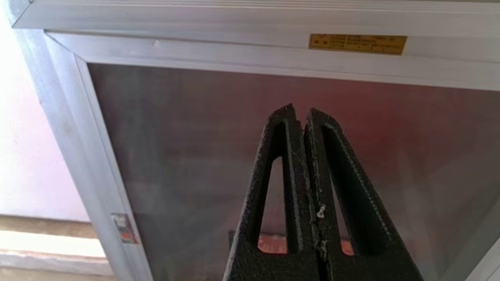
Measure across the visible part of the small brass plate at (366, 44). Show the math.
Actual span ≈ 8.9 cm
Edges: (308, 43), (405, 45)
Apparent span = √((405 − 308)² + (45 − 43)²) = 97 px
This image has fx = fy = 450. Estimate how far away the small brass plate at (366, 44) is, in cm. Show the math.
Depth = focal length × actual span / apparent span = 450 × 8.9 / 97 = 41.3 cm
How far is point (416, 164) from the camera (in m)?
0.549
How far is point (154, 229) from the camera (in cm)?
71.0
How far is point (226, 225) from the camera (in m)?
0.683
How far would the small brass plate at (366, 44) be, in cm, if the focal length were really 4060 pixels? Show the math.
Depth = focal length × actual span / apparent span = 4060 × 8.9 / 97 = 372.5 cm
